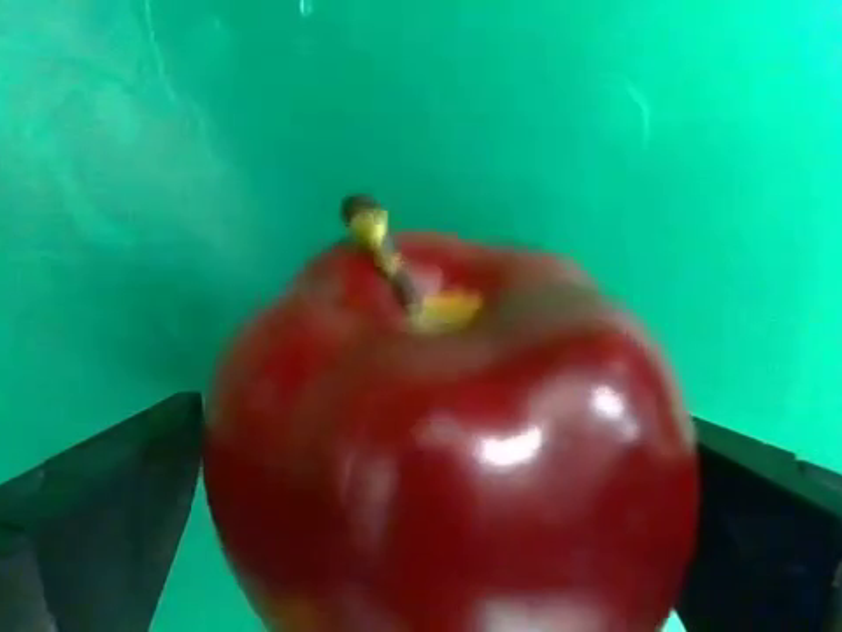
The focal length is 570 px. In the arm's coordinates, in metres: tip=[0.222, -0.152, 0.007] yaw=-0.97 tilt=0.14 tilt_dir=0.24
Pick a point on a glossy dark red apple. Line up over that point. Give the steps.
Glossy dark red apple: at (451, 438)
Spot straight below the gripper: (410, 414)
Gap right in the image: about -0.001 m
Gap up in the image: about 0.016 m (as if seen from straight overhead; perspective puts the point's pixel below the landing spot)
Image right, in the arm's axes = (cos(yaw), sin(yaw)) = (cos(-0.97), sin(-0.97)) = (0.565, -0.825)
Image up, in the arm's axes = (-sin(yaw), cos(yaw)) = (0.825, 0.565)
Move = gap right * image right + gap up * image up = -0.001 * (0.565, -0.825) + 0.016 * (0.825, 0.565) = (0.013, 0.010) m
New position = tip + move = (0.222, -0.152) + (0.013, 0.010) = (0.235, -0.142) m
Length of the move = sqrt(0.013^2 + 0.010^2) = 0.016 m
Lined up already (within 0.02 m)? 0.016 < 0.02, so yes
